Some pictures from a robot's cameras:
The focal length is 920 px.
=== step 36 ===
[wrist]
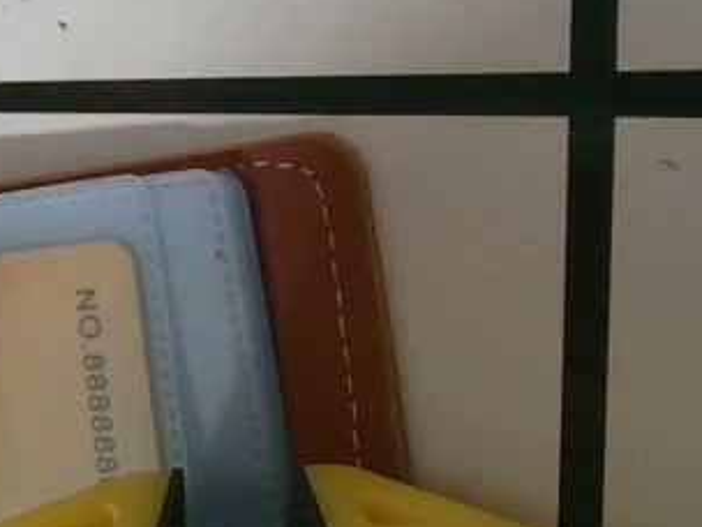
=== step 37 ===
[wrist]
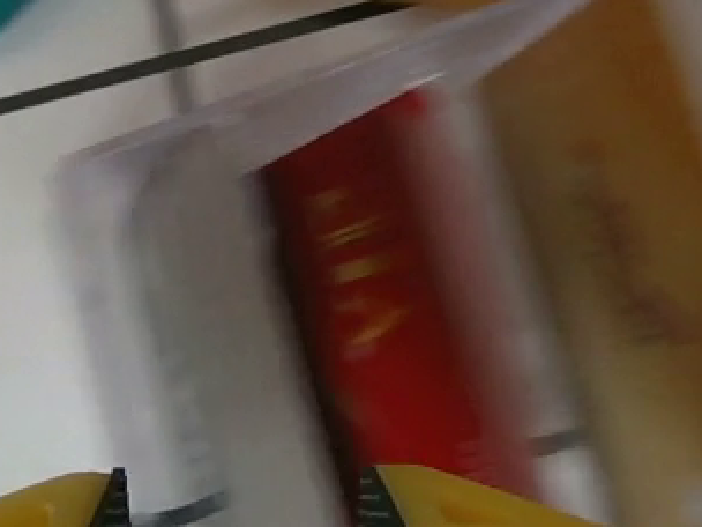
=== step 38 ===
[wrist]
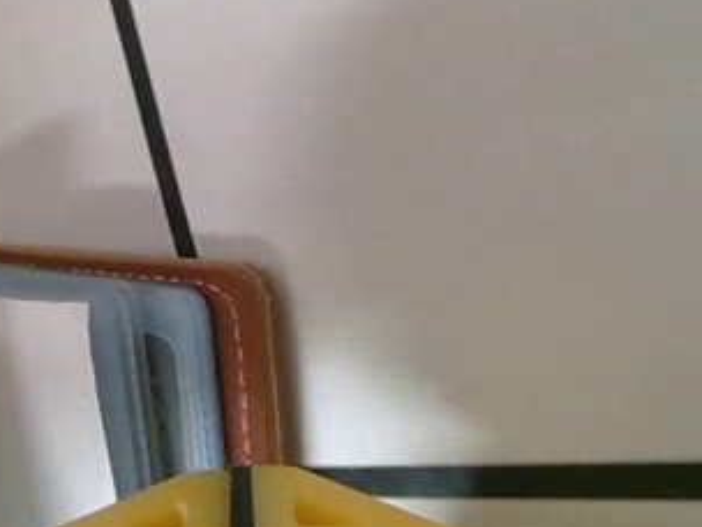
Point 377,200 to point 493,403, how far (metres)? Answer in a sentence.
The distance of point 377,200 from point 493,403 is about 0.025m.

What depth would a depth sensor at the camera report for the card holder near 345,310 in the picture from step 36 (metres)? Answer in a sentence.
The camera's distance to the card holder near 345,310 in the picture from step 36 comes out to 0.094m.

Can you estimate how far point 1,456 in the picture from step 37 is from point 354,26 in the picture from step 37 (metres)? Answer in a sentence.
In the real scene, point 354,26 in the picture from step 37 and point 1,456 in the picture from step 37 are separated by 0.126m, point to point.

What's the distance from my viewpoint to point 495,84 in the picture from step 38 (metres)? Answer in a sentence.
The depth at point 495,84 in the picture from step 38 is 0.095m.

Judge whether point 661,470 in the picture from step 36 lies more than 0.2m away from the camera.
No

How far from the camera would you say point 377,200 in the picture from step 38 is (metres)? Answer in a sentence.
Relative to the camera, point 377,200 in the picture from step 38 sits at a depth of 0.106m.

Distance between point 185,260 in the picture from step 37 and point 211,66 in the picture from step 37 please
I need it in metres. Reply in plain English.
Straight-line distance, point 185,260 in the picture from step 37 to point 211,66 in the picture from step 37: 0.045m.

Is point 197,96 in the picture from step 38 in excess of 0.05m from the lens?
Yes

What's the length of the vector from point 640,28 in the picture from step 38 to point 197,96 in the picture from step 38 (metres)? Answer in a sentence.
From point 640,28 in the picture from step 38 to point 197,96 in the picture from step 38 it is 0.056m.

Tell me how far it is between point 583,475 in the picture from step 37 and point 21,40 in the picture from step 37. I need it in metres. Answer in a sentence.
Point 583,475 in the picture from step 37 and point 21,40 in the picture from step 37 sit about 0.158m from each other.

